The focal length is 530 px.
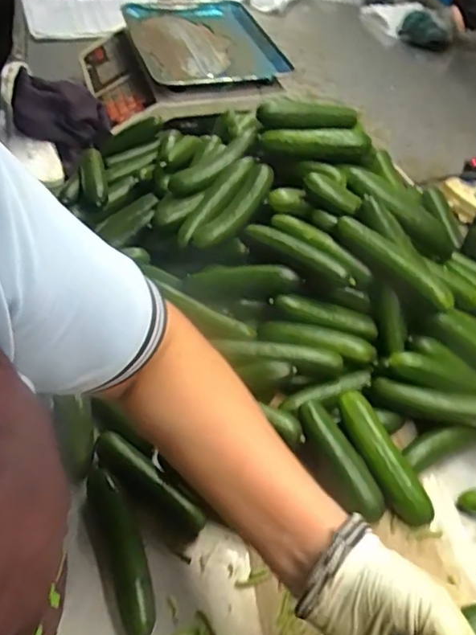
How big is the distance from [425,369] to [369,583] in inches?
10.97

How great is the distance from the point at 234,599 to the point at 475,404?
0.289 m

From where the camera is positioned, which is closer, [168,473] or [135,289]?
[135,289]

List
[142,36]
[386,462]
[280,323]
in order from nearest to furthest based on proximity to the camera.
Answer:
[386,462] → [280,323] → [142,36]

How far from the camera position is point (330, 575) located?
0.983 ft

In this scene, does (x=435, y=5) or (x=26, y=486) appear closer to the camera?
(x=26, y=486)

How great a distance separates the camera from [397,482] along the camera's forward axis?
18.74 inches

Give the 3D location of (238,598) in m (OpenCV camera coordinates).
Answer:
(0.000, 0.236, 0.441)

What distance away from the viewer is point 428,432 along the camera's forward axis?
1.728 ft

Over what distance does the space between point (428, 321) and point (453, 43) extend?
96.3cm

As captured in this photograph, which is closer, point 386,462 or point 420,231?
point 386,462

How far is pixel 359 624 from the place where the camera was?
0.956 ft

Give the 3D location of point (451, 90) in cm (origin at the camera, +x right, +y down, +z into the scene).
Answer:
(47.1, -50.1, 117.4)

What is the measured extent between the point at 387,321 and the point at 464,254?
189mm

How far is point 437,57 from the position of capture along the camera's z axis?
1.240 meters

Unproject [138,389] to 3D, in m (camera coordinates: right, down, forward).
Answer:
(-0.072, 0.052, 0.384)

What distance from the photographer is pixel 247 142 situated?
68.1 centimetres

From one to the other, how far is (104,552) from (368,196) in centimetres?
43.5

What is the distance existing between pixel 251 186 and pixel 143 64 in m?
0.437

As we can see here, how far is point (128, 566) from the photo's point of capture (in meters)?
0.426

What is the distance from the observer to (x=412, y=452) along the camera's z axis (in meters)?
0.513

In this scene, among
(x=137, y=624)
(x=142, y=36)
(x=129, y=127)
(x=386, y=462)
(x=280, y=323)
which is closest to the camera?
(x=137, y=624)

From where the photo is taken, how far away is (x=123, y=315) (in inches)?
13.56
